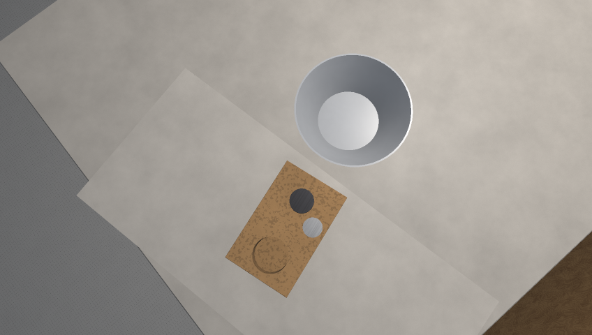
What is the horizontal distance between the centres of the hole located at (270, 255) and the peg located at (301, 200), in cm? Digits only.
8.0

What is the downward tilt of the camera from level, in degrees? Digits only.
80

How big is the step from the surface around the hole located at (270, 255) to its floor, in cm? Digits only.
2.4

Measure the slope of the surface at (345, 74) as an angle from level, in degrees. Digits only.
59

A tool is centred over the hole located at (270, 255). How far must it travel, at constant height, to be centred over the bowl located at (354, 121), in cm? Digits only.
21.4

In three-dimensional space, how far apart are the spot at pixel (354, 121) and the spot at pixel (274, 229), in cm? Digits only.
18.8

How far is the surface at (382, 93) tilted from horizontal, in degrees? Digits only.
59

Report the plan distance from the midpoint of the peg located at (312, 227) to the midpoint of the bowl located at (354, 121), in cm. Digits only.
15.9

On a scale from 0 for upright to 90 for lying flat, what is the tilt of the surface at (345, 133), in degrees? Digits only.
90

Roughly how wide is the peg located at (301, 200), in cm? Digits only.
3.2

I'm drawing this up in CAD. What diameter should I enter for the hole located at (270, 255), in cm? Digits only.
4.7

